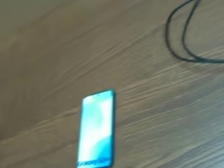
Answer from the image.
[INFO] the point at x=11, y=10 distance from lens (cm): 91.2
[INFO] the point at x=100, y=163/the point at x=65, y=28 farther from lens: point at x=65, y=28
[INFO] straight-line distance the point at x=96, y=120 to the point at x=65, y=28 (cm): 32.7
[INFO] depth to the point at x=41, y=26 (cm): 90.6
